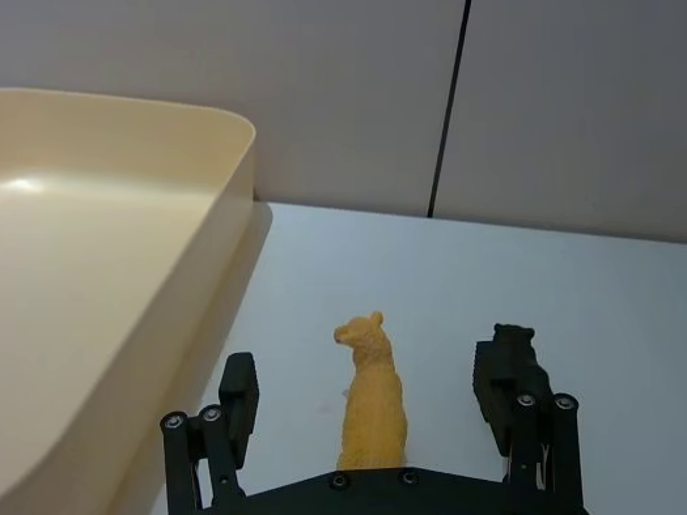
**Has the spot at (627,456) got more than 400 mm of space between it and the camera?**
Nope

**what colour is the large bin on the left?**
it's a pale cream colour.

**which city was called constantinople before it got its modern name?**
that was istanbul, in turkey.

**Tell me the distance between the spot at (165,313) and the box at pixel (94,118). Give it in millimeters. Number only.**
245

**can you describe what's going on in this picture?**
a small animal figurine stands on a flat surface between the two open fingers of a gripper. a big open bin with a rounded corner takes up the left side. behind it all is a plain panelled wall with a dark line running down it.

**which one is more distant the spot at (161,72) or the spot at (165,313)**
spot at (161,72)

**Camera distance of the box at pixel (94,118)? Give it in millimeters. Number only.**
416

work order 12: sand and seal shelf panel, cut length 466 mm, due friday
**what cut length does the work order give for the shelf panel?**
the cut length is 466 mm.

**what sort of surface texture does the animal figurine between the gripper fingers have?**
bumpy, like carved fur

